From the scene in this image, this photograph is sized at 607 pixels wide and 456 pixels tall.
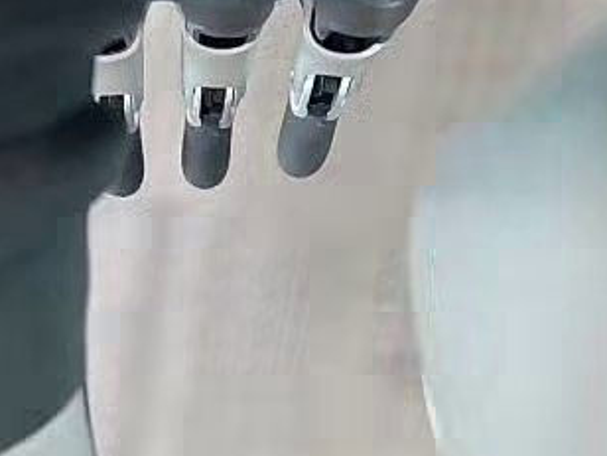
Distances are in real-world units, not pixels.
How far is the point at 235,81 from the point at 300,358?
0.490 metres

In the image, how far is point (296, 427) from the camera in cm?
62.9

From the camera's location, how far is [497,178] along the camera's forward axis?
216 mm

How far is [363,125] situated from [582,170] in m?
0.420

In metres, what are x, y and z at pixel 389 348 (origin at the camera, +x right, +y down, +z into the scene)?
(0.078, 0.116, 0.602)

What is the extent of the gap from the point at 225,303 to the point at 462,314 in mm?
449

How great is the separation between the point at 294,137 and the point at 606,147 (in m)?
0.083

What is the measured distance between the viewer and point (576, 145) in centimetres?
19.4

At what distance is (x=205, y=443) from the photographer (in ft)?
2.151

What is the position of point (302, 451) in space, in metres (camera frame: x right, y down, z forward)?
(-0.002, 0.232, 0.630)

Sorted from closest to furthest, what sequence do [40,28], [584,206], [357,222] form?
[40,28]
[584,206]
[357,222]

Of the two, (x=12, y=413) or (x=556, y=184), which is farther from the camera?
(x=556, y=184)

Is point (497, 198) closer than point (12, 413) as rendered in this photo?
No

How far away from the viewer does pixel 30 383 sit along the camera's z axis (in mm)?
54

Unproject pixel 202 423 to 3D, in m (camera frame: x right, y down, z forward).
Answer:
(-0.112, 0.219, 0.656)

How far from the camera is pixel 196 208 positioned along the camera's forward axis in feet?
2.105

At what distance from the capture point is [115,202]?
66.9cm

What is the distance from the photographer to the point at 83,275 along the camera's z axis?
0.202ft

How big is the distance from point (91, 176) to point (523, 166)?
0.176 m

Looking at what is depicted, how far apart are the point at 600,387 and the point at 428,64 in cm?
45.1

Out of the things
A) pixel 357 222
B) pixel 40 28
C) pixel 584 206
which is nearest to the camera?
pixel 40 28

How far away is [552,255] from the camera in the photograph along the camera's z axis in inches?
7.33
